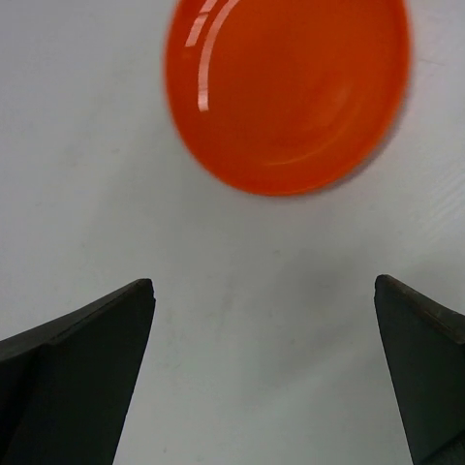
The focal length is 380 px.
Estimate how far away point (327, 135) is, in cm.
22.1
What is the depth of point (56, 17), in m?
0.278
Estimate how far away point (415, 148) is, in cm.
21.0
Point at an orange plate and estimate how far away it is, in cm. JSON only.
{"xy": [287, 87], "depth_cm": 22.4}
